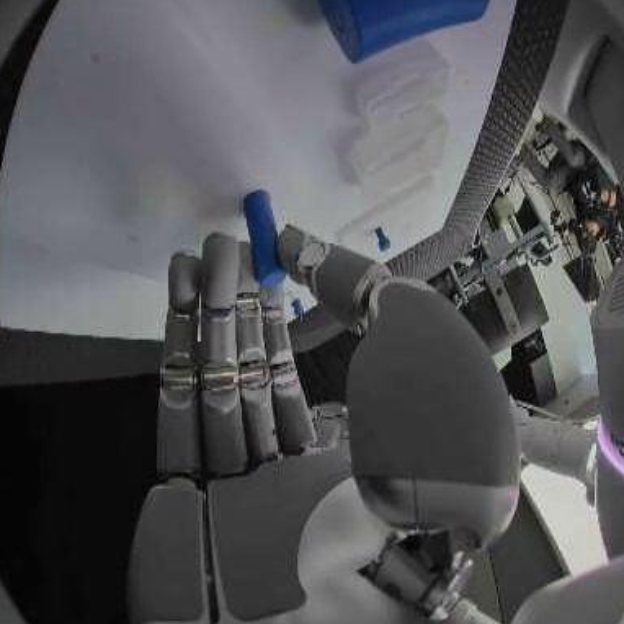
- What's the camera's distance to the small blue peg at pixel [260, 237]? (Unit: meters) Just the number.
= 0.110
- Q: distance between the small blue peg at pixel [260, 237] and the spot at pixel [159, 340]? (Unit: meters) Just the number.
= 0.206
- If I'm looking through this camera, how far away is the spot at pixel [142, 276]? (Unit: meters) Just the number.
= 0.131
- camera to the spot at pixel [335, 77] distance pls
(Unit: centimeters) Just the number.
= 8.5
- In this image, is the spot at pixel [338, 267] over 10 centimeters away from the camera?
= No.
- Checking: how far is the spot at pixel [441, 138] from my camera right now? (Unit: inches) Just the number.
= 5.3
